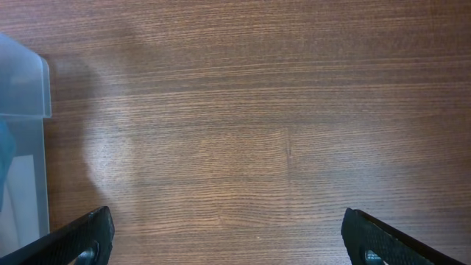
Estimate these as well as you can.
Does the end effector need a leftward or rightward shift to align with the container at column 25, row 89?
Looks like left.
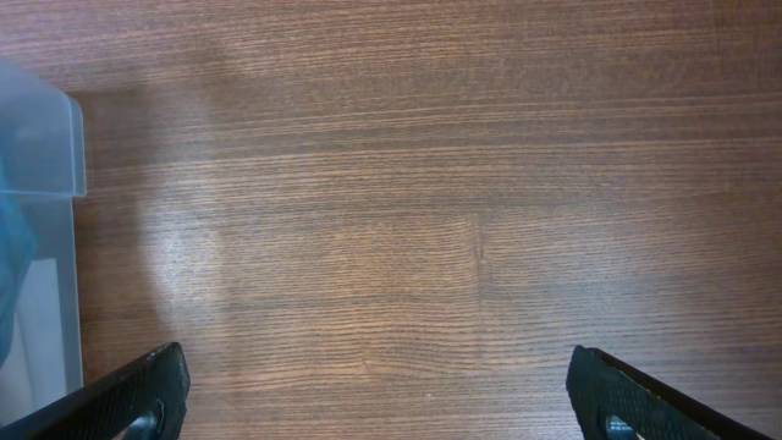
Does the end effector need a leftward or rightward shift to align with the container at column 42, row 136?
Looks like left.
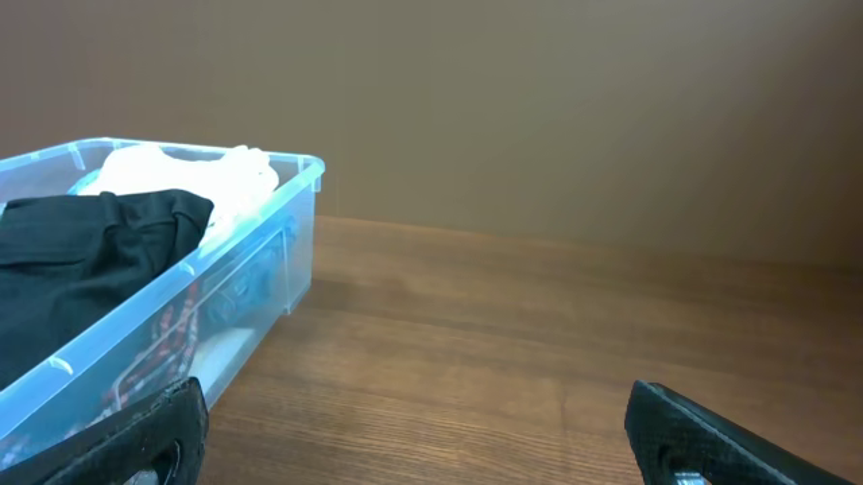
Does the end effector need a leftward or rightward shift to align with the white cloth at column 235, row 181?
Looks like left.
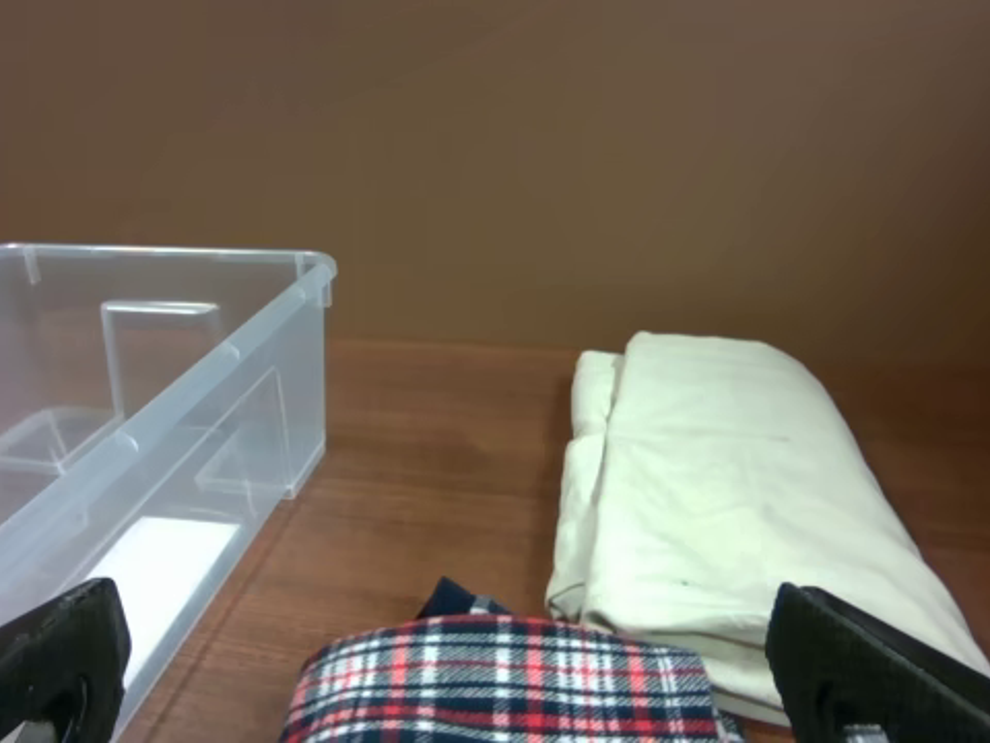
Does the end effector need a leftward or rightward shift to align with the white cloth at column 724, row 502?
Looks like right.
